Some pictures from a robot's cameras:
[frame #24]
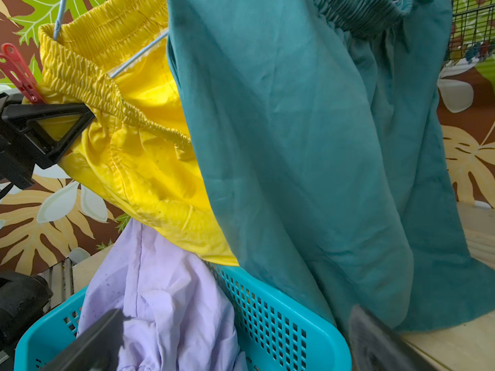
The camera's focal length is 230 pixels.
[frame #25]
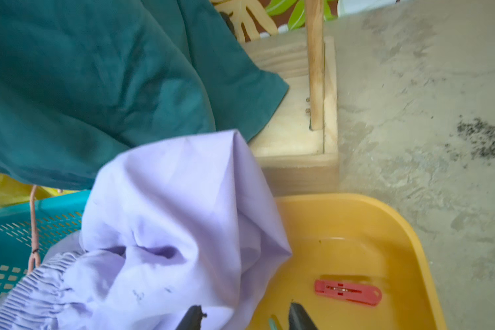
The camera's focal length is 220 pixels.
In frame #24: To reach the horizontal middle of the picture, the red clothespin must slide right.
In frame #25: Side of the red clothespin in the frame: right.
